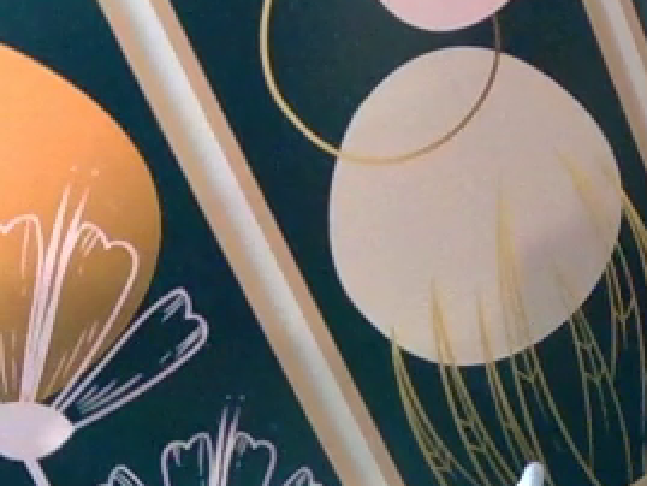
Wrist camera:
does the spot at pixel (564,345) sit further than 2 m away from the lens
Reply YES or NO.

NO

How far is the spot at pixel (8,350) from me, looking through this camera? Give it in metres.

0.669 m

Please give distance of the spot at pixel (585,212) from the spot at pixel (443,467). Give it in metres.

0.241 m

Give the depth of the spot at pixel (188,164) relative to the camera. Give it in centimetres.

69.2 cm

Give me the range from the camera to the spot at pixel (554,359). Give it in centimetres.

78.0 cm

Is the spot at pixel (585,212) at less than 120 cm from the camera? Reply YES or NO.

YES

